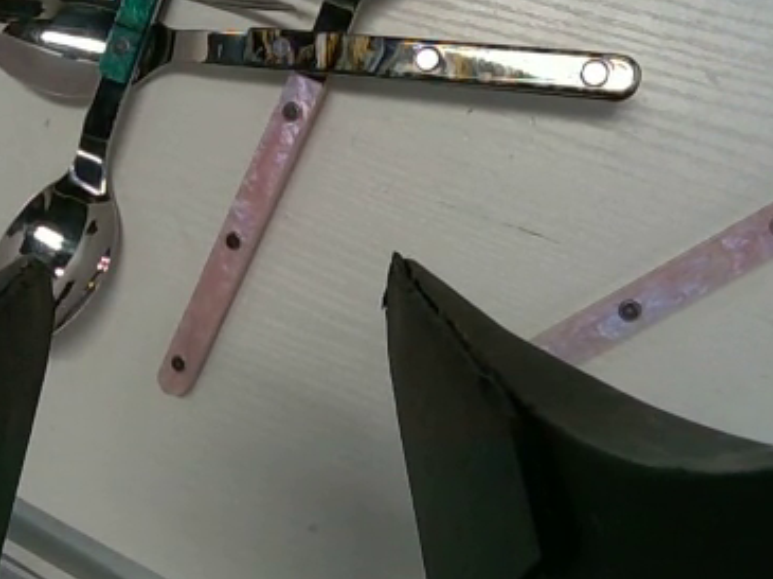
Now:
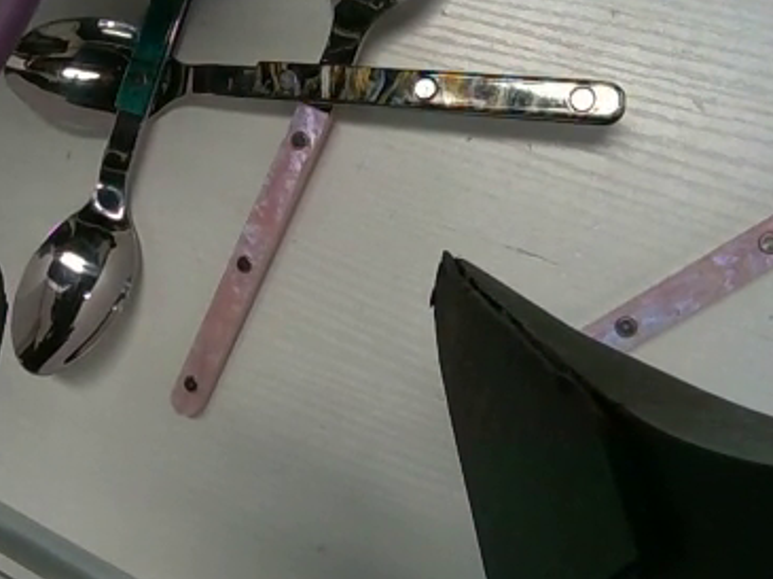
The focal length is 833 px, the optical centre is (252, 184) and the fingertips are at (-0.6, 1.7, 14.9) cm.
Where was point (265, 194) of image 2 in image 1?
[255, 167]
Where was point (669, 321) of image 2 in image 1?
[675, 304]
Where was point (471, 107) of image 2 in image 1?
[475, 79]
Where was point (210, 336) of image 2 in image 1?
[198, 314]
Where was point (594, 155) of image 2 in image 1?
[600, 130]
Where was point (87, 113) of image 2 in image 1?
[67, 79]
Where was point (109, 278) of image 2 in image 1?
[85, 254]
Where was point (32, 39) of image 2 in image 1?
[7, 1]
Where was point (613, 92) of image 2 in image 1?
[627, 66]
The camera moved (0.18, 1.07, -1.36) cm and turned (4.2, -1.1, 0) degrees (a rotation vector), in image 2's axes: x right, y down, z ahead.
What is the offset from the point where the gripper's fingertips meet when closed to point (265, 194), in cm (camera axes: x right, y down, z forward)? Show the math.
Match in image 1: (255, 167)
Lens distortion: small
Without the rotation = (255, 167) rotated by (-4.2, 1.1, 0) degrees = (271, 228)
Shift in y = 228 - 194 = 34 px
Pixels from centre = 228 - 184 = 44 px
Depth = (focal length * move down - pixels from centre * move ahead) / shift = (833 * 1.07 - 44 * (-1.36)) / 34 = (891.31 - (-59.84)) / 34 = 951.15 / 34 = 28.0 cm
Right of the camera = (x - centre x) * depth / focal length = (265 - 252) * 28.0 / 833 = 0.4 cm
Down from the camera = (y - centre y) * depth / focal length = (194 - 184) * 28.0 / 833 = 0.3 cm
Offset = (right, down, depth) - fingertips = (0.4, 0.3, 28.0) - (-0.6, 1.7, 14.9) = (1.0, -1.4, 13.1) cm
Would closing now pinch that exact spot? no
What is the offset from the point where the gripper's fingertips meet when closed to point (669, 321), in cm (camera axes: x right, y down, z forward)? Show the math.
Match in image 1: (675, 304)
Lens distortion: small
Without the rotation = (675, 304) rotated by (-4.2, 1.1, 0) degrees = (701, 369)
Shift in y = 369 - 321 = 48 px
Pixels from centre = 369 - 184 = 185 px
Depth = (focal length * move down - pixels from centre * move ahead) / shift = (833 * 1.07 - 185 * (-1.36)) / 48 = (891.31 - (-251.6)) / 48 = 1142.91 / 48 = 23.8 cm
Right of the camera ~ 12.1 cm
Down from the camera ~ 3.9 cm
Offset = (right, down, depth) - fingertips = (12.1, 3.9, 23.8) - (-0.6, 1.7, 14.9) = (12.7, 2.2, 8.9) cm
Would closing now pinch that exact spot? no
